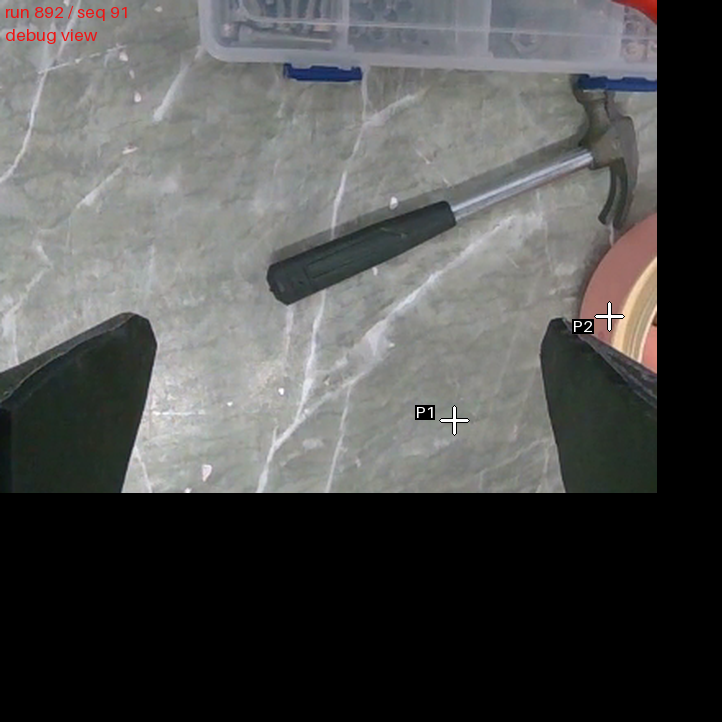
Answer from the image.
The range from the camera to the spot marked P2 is 288 millimeters.
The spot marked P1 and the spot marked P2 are 87 millimeters apart.
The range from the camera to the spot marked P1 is 325 millimeters.
